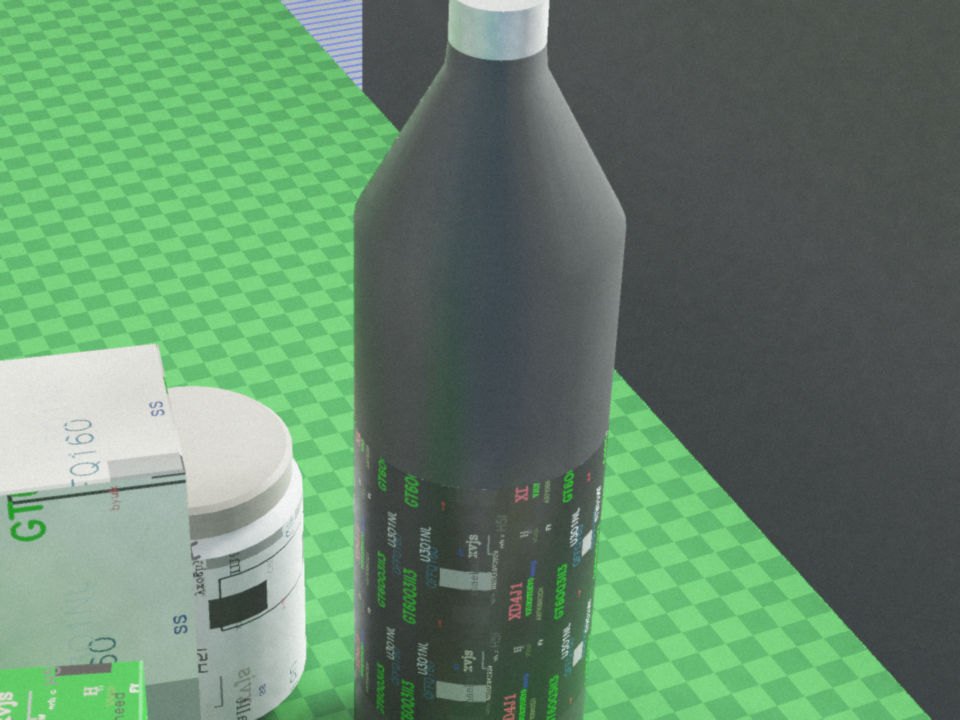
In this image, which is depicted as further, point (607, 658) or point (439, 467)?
point (607, 658)

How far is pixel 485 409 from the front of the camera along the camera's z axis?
638mm

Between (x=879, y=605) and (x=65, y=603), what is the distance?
63.6cm

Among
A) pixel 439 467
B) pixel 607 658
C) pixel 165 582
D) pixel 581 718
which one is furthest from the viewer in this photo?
pixel 607 658

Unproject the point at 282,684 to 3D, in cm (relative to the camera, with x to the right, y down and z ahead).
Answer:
(-7.6, 12.6, 77.9)

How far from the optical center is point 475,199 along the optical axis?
610 mm

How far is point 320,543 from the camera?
873 millimetres

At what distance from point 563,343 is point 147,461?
0.446 feet

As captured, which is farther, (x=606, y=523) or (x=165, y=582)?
(x=606, y=523)

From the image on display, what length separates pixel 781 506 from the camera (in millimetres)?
1207

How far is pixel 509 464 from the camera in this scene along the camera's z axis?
652 mm

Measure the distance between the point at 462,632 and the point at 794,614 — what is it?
8.14 inches

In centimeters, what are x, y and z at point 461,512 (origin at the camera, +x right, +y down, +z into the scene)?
(-0.6, 5.0, 66.2)

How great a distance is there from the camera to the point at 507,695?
71.1 centimetres

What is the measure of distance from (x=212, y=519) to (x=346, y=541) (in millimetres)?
165

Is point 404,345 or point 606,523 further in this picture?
point 606,523

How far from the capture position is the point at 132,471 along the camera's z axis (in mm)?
583

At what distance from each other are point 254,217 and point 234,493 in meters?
0.402

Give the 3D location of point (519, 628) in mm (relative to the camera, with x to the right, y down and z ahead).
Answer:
(14, 93, 694)

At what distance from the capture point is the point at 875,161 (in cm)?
103.9

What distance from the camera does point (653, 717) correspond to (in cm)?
79.2

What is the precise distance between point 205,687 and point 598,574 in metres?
0.190

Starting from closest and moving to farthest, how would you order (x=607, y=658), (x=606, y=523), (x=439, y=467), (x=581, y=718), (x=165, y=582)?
(x=165, y=582) → (x=439, y=467) → (x=581, y=718) → (x=607, y=658) → (x=606, y=523)
